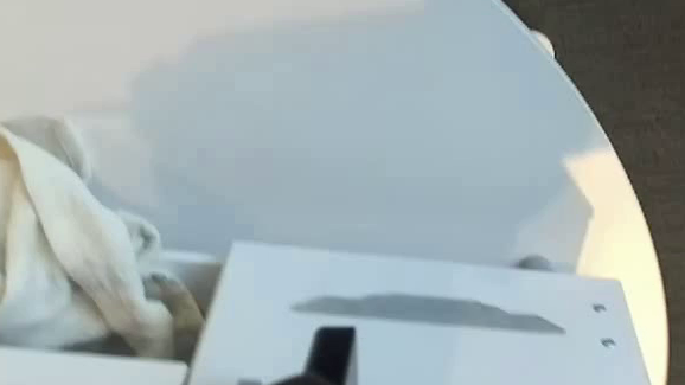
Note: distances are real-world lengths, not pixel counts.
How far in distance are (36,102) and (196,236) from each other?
13.4 centimetres

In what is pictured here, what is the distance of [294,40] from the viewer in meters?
0.539

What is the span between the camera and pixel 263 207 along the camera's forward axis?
1.996ft

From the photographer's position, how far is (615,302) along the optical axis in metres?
0.566

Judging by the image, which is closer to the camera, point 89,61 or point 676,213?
point 89,61

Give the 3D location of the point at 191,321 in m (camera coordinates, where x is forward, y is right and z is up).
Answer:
(0.581, -0.098, -0.086)

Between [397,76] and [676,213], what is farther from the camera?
[676,213]

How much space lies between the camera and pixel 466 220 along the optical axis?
0.602 meters

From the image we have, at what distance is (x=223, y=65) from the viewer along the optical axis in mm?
554

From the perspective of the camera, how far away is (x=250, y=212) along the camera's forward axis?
611 millimetres

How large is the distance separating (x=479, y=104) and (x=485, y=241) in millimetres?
108

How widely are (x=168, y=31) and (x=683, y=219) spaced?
1357 mm

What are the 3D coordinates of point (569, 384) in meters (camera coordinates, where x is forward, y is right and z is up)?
(0.490, 0.132, -0.112)

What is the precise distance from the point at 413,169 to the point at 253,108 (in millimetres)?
112

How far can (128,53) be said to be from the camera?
1.819 ft

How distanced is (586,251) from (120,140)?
12.86 inches

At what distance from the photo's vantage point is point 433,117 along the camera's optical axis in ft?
1.841

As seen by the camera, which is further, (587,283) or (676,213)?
(676,213)

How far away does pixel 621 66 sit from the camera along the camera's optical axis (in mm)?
1468

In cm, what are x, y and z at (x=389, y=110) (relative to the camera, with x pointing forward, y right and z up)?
(56.0, 3.1, 5.2)

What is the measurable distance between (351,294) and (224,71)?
0.160 metres
